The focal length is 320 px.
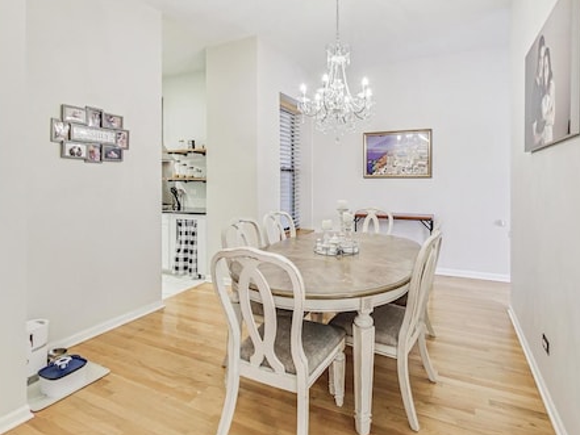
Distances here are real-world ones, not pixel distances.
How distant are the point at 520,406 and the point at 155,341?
2.56 meters

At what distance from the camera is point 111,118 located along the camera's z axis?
2.93m

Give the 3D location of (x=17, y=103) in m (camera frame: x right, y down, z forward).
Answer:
(-1.38, -0.59, 1.80)

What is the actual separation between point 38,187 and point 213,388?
1.88 metres

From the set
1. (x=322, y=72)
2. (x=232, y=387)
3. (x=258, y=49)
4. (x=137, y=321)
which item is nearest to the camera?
(x=232, y=387)

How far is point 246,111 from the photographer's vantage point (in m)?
3.85

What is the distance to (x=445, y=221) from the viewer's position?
4211 mm

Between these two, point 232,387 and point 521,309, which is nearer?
point 232,387

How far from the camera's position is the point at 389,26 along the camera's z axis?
338 cm

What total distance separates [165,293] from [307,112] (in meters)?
2.59

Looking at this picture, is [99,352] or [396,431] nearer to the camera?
[396,431]

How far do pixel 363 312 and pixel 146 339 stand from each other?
6.61 ft

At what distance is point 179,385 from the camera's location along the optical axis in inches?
84.1

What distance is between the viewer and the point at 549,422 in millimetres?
1574

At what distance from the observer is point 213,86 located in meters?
4.06

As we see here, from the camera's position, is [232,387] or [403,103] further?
[403,103]

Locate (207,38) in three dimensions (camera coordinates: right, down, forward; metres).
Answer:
(-0.95, -2.12, 3.86)

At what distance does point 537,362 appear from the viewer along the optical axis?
1.91 metres

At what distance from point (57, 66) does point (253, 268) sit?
2375 mm

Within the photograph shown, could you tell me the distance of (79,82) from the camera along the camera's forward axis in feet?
8.85

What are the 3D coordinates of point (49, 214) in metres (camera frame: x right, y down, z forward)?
(-1.74, -0.03, 2.58)

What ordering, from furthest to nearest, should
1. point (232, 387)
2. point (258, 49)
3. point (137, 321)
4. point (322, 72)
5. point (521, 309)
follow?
point (322, 72) → point (258, 49) → point (137, 321) → point (521, 309) → point (232, 387)

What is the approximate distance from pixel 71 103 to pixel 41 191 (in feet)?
2.34
